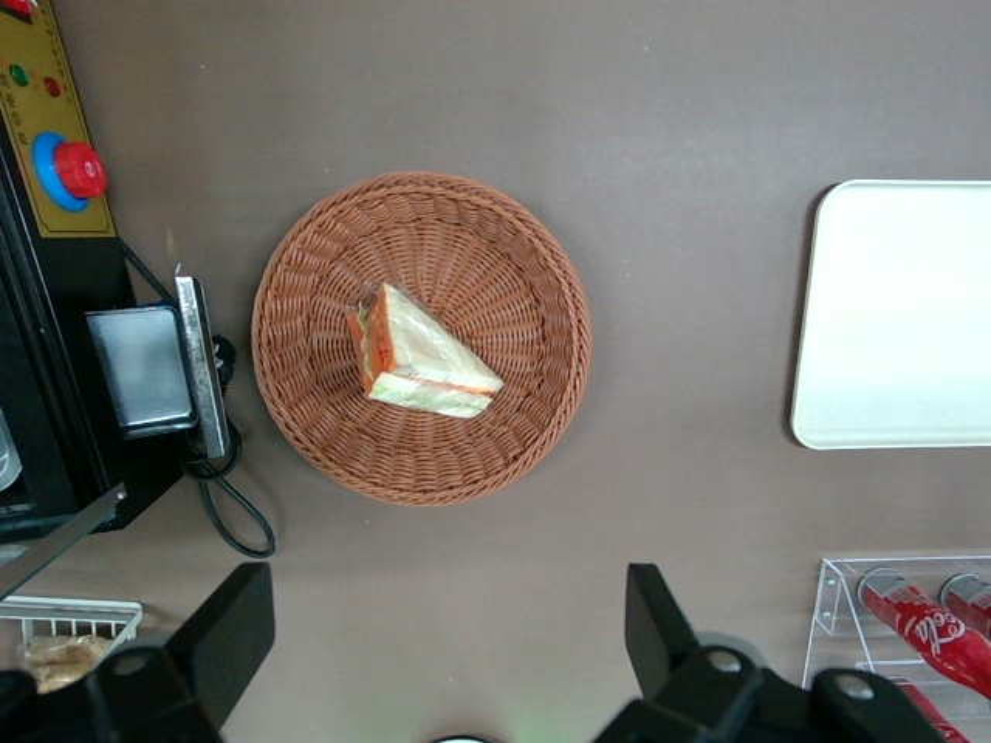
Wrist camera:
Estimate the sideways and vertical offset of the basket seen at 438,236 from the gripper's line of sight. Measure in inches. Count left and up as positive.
[+1.6, +4.6]
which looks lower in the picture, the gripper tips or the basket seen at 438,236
the gripper tips
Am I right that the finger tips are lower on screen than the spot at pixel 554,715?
no
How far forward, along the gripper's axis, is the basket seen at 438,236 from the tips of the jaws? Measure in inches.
15.6
